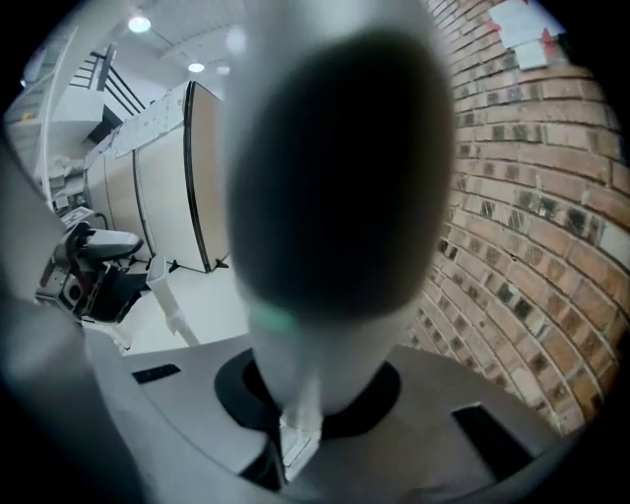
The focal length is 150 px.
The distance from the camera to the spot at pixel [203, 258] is 128.0 cm.
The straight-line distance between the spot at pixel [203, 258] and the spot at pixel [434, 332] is 177.7 cm.
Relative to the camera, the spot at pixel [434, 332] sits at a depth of 43.8 cm.
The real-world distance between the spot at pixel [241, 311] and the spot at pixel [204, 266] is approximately 69.9 cm.
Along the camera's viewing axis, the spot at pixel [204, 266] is 131.1 cm out.
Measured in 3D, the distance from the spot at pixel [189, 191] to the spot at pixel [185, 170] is 17.6 cm.
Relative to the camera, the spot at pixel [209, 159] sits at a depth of 113.2 cm.
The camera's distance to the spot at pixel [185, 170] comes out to 90.8 cm.
